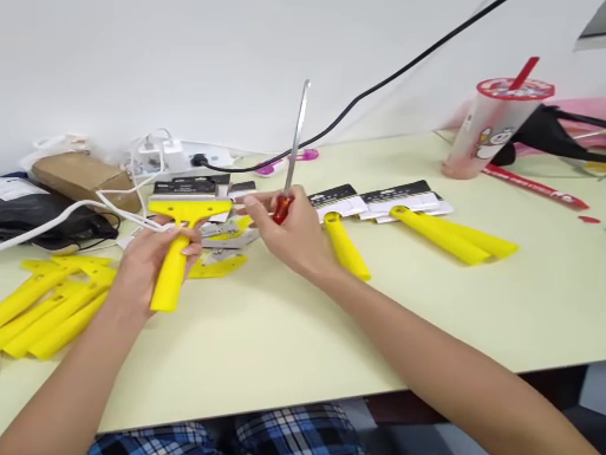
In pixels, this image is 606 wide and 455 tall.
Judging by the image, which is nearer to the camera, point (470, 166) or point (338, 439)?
point (338, 439)

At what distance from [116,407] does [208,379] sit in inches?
4.08

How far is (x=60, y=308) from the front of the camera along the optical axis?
40.8cm

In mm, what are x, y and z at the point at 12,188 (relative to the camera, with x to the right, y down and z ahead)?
(-466, -88, 521)

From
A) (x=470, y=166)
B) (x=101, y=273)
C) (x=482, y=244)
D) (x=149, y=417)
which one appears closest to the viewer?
(x=149, y=417)

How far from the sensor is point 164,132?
62.5 centimetres

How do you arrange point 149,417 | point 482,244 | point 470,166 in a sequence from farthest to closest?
1. point 470,166
2. point 482,244
3. point 149,417

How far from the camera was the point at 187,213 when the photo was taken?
43.7 cm

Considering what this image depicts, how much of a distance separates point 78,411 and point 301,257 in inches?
12.03

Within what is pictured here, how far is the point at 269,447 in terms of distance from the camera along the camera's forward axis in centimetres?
47.4

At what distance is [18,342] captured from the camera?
362 millimetres

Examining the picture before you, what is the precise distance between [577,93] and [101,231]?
3.013 ft

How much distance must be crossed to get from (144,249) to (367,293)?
0.25m

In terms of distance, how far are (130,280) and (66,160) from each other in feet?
1.16

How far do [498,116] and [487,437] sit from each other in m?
0.54

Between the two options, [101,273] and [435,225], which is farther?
[435,225]

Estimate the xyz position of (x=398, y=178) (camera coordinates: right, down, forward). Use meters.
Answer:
(0.155, -0.108, 0.737)

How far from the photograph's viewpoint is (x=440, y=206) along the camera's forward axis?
63.8cm

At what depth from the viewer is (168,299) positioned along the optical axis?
0.38 m

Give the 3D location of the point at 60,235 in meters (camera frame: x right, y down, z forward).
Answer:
(-0.341, 0.012, 0.464)

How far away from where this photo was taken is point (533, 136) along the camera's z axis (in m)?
0.69

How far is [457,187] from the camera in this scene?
716 mm
